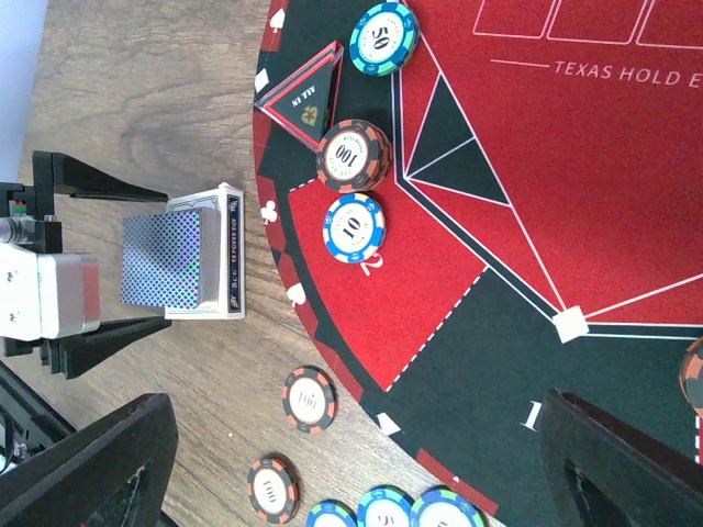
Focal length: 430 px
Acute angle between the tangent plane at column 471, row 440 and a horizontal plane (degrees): 1
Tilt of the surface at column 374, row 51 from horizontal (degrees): 1
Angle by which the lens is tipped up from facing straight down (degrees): 31
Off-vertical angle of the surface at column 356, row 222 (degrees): 89
